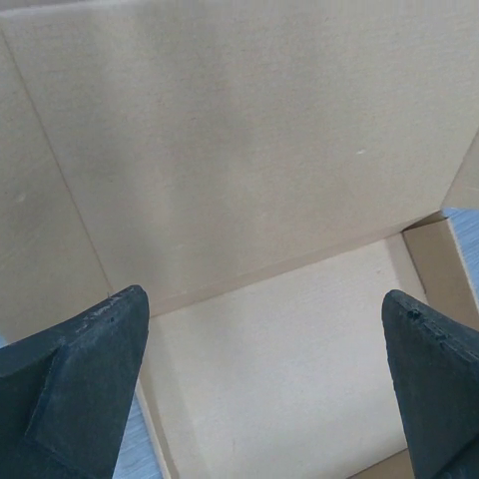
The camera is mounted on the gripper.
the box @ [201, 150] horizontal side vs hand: left
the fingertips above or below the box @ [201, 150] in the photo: below
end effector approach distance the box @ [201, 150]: 8 centimeters
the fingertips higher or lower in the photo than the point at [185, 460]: higher
